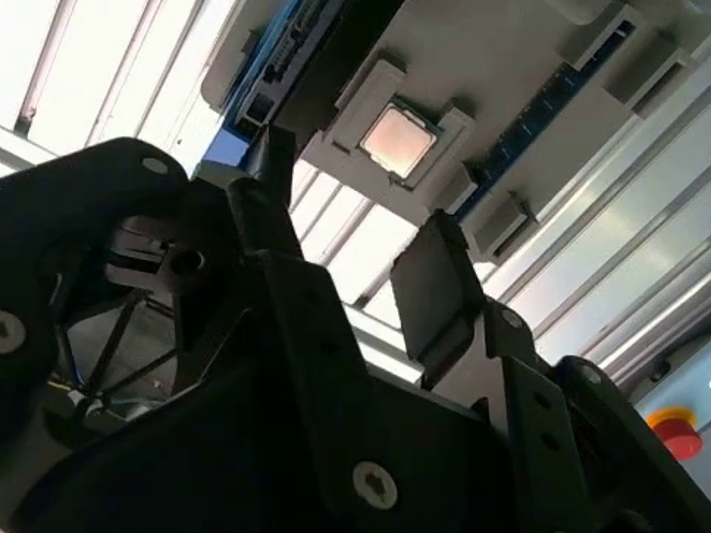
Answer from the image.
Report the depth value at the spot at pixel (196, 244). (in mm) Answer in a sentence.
Measured from the camera, the spot at pixel (196, 244) is 100 mm away.
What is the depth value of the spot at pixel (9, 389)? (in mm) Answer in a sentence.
The camera is separated from the spot at pixel (9, 389) by 59 mm.
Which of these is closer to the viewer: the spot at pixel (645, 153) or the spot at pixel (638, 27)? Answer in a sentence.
Looking at the spot at pixel (645, 153) and the spot at pixel (638, 27), the camera sits closer to the spot at pixel (638, 27).
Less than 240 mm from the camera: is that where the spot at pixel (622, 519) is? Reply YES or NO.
YES.
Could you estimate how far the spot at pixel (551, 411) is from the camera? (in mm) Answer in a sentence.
In camera coordinates, the spot at pixel (551, 411) has a depth of 95 mm.
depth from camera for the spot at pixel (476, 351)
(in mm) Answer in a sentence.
The distance between the lens and the spot at pixel (476, 351) is 112 mm.
